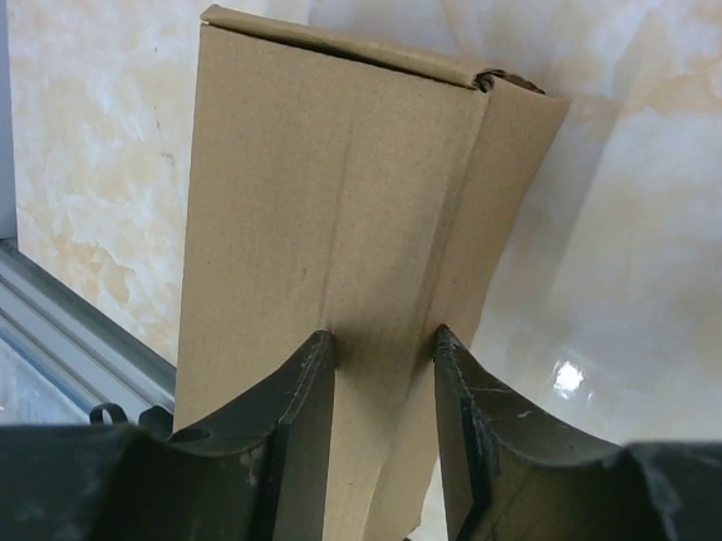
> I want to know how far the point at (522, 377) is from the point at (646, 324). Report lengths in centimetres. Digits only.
4.4
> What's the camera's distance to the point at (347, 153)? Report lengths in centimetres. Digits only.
12.8
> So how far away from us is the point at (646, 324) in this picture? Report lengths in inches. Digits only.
5.6
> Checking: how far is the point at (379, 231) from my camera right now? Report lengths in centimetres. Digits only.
12.9
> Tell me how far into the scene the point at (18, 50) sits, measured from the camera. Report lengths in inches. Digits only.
11.5
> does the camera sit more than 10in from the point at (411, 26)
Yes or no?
no
